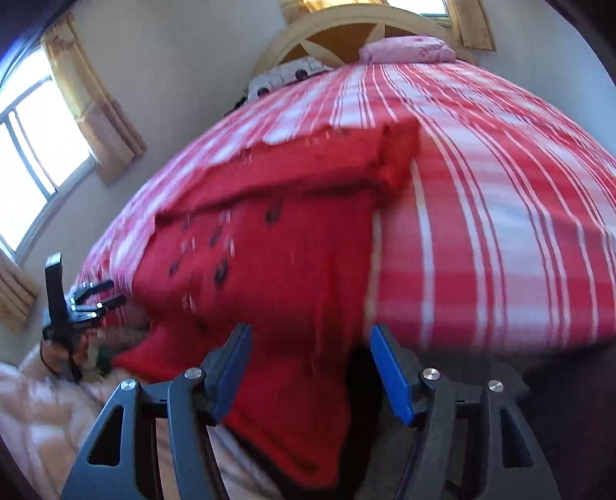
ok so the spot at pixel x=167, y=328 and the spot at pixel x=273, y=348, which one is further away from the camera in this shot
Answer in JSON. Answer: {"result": "spot at pixel x=167, y=328"}
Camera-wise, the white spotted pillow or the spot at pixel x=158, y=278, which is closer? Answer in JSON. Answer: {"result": "spot at pixel x=158, y=278"}
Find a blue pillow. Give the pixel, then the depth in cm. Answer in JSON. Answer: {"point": null, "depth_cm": null}
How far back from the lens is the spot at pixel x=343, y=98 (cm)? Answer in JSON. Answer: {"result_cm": 53.1}
